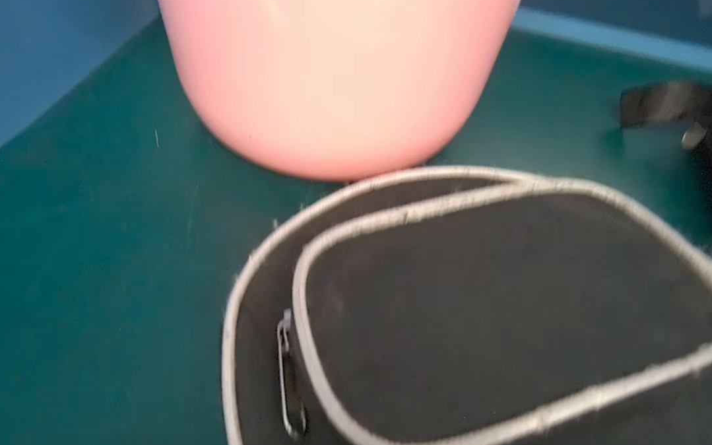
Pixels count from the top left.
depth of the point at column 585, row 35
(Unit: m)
0.352 meters.
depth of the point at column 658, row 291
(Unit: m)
0.159 meters.
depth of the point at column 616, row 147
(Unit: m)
0.272 meters.
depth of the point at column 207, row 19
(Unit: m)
0.166 meters.
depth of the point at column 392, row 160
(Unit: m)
0.213 meters.
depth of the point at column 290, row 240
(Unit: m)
0.167 meters.
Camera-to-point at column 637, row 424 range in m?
0.129 meters.
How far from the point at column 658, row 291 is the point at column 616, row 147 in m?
0.135 meters.
